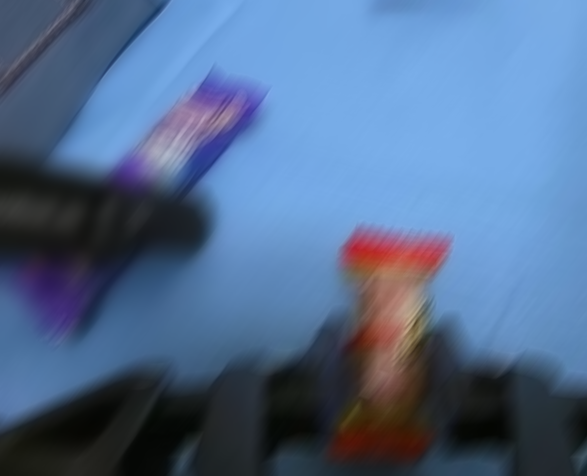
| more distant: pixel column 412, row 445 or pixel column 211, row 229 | pixel column 211, row 229 |
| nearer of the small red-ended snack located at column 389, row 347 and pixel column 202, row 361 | small red-ended snack located at column 389, row 347 |
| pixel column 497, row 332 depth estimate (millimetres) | 173 |
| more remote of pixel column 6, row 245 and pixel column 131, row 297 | pixel column 131, row 297 |
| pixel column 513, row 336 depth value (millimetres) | 170 |
